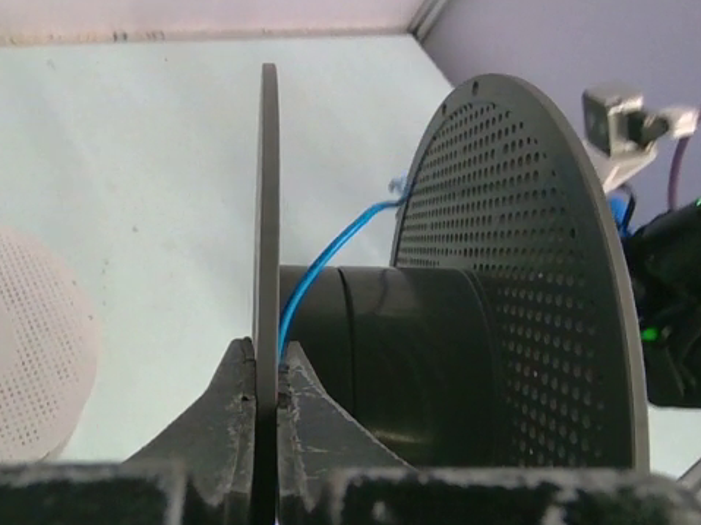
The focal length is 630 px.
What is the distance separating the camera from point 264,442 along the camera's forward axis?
91 mm

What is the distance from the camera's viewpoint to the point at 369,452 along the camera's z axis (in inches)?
3.25

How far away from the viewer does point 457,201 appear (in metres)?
0.20

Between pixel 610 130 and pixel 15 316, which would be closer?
pixel 15 316

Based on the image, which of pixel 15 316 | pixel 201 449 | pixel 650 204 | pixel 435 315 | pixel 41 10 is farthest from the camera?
pixel 650 204

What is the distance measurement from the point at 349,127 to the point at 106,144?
31.9 cm

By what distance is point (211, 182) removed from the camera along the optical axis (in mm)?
647

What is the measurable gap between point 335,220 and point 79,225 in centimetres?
27.8

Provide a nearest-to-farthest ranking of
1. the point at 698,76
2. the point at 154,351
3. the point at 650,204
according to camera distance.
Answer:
the point at 154,351 < the point at 698,76 < the point at 650,204

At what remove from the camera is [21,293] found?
0.41 metres

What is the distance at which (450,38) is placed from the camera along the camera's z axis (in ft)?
3.42

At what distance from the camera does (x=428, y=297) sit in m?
0.18

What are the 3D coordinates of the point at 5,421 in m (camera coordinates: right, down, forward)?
(-0.214, 0.099, 0.366)

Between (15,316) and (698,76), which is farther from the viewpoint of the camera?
(698,76)

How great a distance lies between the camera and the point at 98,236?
1.792 ft

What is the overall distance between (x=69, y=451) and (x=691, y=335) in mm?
448

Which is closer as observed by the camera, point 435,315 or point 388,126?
point 435,315

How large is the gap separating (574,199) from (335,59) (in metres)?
0.80

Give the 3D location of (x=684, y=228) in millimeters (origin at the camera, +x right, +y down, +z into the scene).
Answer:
(221, -22, 448)

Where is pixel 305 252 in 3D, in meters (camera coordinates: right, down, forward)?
(-0.049, -0.010, 0.656)

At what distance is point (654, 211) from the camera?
2.874ft

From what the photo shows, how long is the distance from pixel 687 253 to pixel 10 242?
470 mm

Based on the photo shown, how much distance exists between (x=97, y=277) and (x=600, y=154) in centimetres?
40.3
